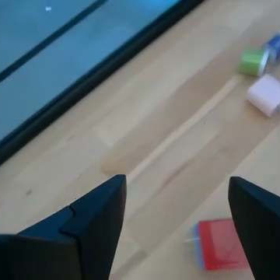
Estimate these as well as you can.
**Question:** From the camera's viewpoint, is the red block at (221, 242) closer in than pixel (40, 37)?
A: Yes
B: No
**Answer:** A

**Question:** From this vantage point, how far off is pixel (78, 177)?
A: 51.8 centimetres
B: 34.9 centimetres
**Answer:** B

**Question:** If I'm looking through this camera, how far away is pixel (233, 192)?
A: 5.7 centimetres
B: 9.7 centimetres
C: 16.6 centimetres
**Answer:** B

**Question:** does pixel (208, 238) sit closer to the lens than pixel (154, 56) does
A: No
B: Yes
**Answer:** B

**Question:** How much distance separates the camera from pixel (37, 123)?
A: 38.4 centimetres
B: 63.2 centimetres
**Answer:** A

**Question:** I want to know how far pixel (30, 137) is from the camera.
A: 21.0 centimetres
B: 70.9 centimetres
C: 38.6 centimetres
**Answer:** C

